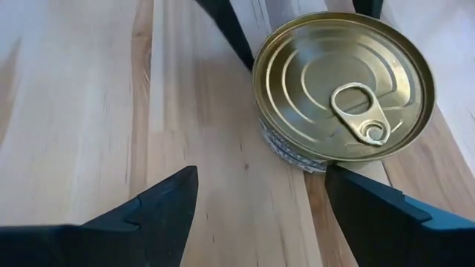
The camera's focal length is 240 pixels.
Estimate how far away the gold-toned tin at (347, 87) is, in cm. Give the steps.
Physical size ≈ 8.0 cm
Edges: (254, 87), (433, 87)
Apparent size = 433 − 254 = 179 px
Distance = focal length × physical size / apparent size = 240 × 8.0 / 179 = 10.7 cm
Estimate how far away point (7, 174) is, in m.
0.142
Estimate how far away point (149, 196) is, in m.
0.075
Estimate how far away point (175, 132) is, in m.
0.146
